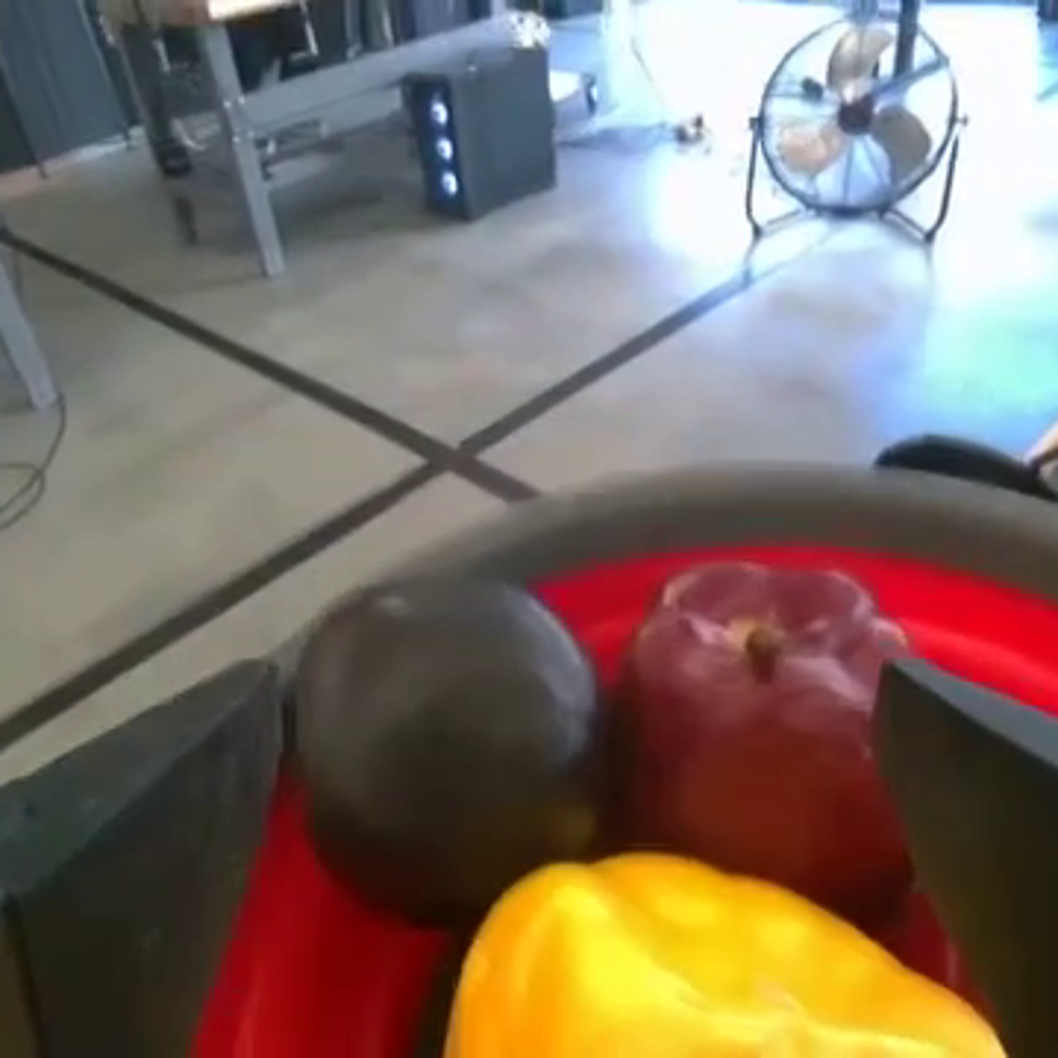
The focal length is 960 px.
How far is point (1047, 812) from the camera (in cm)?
7.8
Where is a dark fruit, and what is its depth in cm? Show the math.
Location: (445, 736)
Edge pixels: (307, 786), (601, 716)
Size in pixels = sqrt((601 - 307)^2 + (786 - 716)^2) = 302 px
True size ≈ 4.6 cm
Depth = focal length * true size / size in pixels = 960 * 4.6 / 302 = 14.6 cm
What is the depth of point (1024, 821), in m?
0.081
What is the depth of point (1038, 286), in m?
2.566
